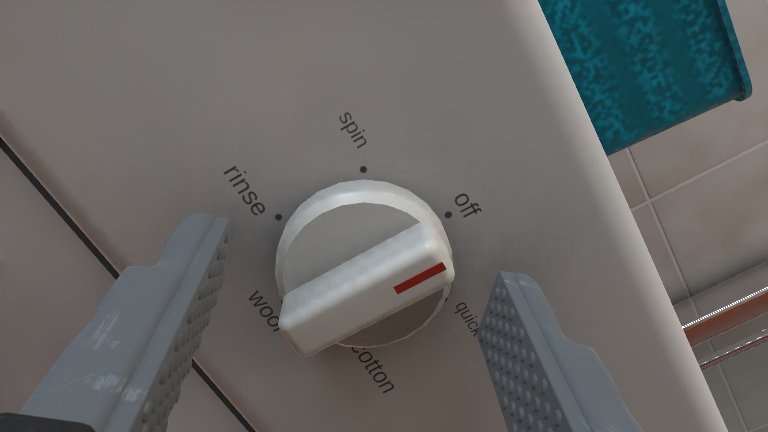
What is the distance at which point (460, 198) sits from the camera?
157mm

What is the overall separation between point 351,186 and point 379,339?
4.2 centimetres

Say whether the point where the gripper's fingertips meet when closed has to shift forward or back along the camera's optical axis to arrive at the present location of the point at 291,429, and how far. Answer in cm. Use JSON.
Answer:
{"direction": "forward", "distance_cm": 3.3}

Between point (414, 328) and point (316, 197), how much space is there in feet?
0.142

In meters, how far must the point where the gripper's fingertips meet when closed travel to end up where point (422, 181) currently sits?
0.030

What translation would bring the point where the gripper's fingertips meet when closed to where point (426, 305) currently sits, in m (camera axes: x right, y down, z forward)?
(0.017, 0.007, 0.005)

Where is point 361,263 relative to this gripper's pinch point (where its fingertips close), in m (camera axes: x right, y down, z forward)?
(0.001, -0.004, -0.006)

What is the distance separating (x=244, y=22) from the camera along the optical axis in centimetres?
13.8

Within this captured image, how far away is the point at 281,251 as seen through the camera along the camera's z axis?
0.151 meters

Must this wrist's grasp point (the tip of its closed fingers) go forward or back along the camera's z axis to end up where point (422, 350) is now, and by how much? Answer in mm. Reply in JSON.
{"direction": "forward", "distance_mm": 24}

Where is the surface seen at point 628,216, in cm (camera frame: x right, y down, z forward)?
(6.7, 0.0, 16.6)

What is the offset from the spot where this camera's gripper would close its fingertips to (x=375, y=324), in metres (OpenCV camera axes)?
(0.004, 0.013, 0.007)

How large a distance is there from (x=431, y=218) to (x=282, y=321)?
4.4 cm

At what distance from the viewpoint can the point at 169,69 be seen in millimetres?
141

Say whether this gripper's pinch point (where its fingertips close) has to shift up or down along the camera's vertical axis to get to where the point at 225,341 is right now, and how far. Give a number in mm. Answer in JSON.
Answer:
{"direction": "down", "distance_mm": 20}

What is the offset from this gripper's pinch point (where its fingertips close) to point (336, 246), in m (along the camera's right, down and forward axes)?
(-0.006, -0.008, -0.003)

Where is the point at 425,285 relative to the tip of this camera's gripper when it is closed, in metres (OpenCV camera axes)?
(0.016, 0.000, -0.012)

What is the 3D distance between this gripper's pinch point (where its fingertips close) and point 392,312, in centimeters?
1.4

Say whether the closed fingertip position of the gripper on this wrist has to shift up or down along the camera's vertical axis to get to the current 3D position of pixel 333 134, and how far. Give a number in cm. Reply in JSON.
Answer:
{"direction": "up", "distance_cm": 3.6}

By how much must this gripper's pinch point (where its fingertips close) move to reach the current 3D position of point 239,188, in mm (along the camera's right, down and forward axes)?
(-31, -23, 2)
